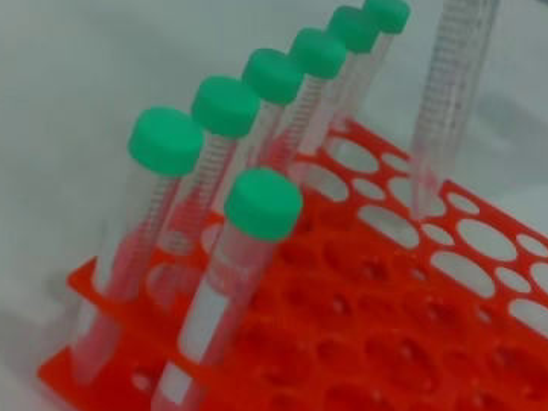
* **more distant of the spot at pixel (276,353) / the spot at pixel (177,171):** the spot at pixel (276,353)
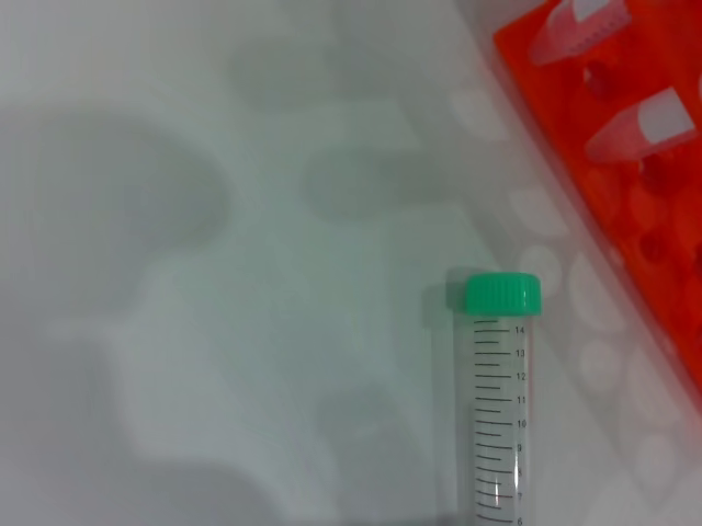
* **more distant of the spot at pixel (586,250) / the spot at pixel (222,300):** the spot at pixel (586,250)
